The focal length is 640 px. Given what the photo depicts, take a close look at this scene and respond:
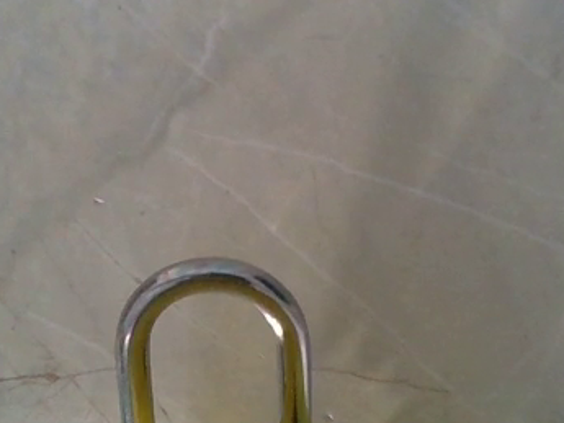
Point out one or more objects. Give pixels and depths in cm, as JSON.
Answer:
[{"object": "padlock", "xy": [210, 271], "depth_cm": 9.2}]

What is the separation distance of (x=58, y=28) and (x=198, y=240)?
0.117 ft

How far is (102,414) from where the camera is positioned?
102 mm

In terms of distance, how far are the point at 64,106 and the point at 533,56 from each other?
6.4 cm

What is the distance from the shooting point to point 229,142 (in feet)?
0.295

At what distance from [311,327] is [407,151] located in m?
0.029

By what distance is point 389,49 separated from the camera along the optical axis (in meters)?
0.084

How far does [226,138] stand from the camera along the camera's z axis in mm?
90

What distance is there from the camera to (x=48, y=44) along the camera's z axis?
91 millimetres

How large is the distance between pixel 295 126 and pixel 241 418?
0.046 meters

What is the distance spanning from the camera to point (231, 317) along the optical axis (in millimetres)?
96

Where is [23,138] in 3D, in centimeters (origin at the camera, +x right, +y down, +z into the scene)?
(-3.8, -1.1, 9.4)

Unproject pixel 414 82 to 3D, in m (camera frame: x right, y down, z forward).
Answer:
(0.017, -0.017, 0.085)

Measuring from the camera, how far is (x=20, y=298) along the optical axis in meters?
0.100

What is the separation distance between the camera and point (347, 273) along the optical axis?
0.092 metres
